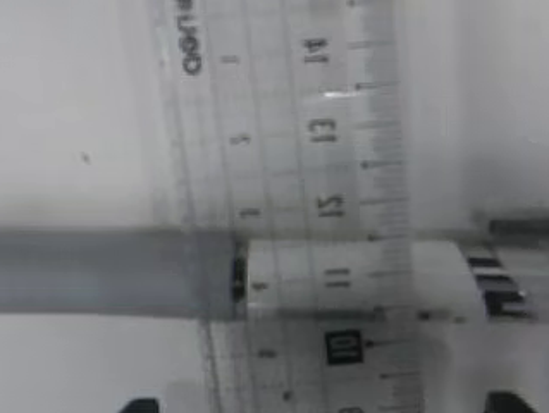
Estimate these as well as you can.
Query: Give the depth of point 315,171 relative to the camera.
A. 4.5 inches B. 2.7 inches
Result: A
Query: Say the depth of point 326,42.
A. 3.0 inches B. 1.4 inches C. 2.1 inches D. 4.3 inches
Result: D
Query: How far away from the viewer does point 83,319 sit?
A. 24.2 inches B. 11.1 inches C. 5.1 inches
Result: C
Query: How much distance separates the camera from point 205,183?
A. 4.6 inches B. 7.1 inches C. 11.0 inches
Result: A
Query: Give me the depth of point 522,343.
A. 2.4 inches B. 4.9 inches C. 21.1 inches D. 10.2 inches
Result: B
